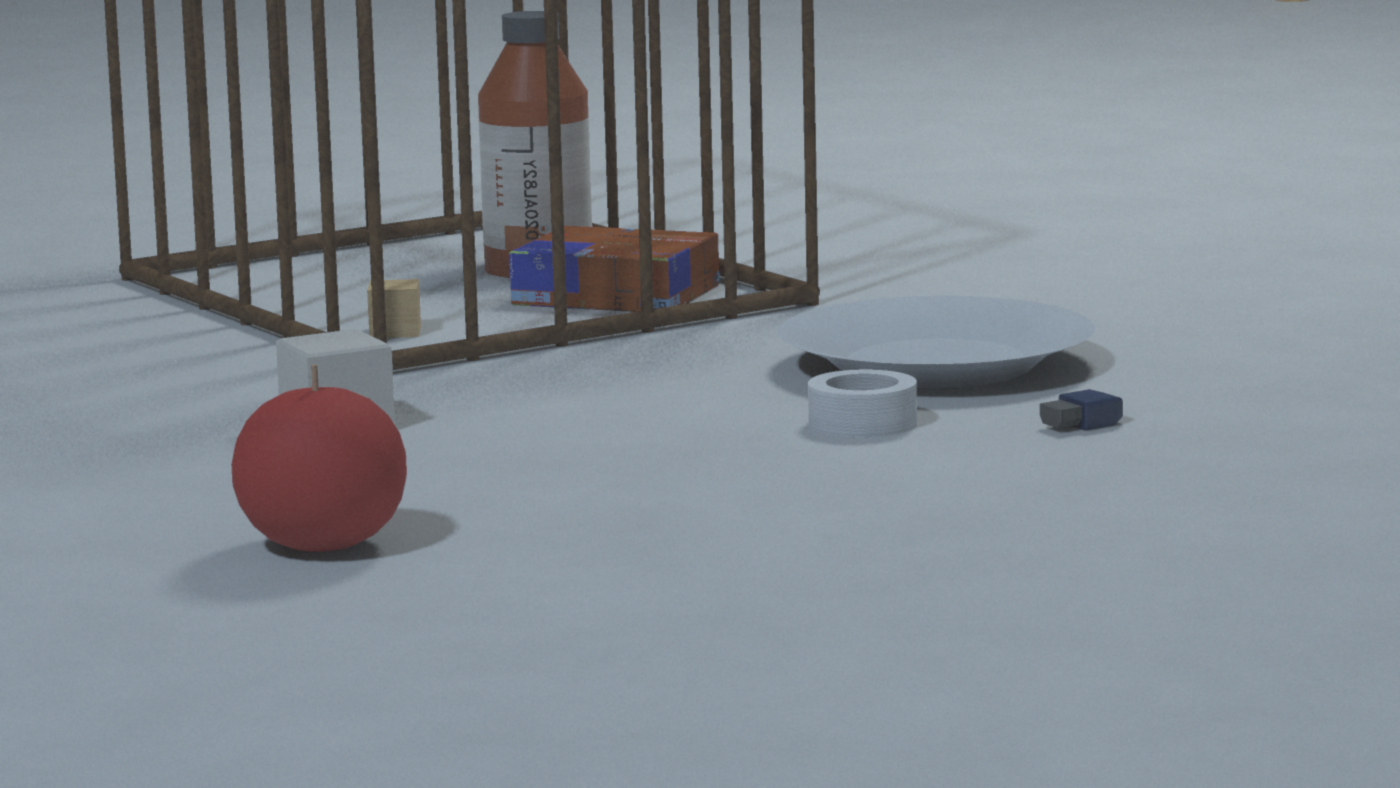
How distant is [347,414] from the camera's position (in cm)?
141.7

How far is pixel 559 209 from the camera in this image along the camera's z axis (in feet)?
5.803

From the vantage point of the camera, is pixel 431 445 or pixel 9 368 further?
pixel 9 368

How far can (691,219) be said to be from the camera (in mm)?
2098

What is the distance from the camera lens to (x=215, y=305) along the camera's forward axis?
1870 mm

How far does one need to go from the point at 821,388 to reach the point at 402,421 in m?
0.190

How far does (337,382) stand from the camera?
1.610 m

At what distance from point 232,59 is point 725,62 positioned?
24.3 cm

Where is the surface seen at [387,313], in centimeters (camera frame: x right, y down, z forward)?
(-15.3, -4.0, 181.1)

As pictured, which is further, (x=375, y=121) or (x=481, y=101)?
(x=481, y=101)

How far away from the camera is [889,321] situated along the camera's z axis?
177.1 cm

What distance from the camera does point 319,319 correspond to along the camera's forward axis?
1.860 m

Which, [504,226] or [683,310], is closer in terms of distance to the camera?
[683,310]

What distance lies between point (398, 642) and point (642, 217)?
1.685ft

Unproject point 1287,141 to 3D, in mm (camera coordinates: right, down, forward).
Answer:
(367, -158, 2303)

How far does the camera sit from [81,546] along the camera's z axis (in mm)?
1456

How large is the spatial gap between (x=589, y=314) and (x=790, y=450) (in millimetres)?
301

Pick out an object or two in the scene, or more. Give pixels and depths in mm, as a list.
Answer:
- bottle (527, 145): 1929 mm
- block (399, 308): 1810 mm
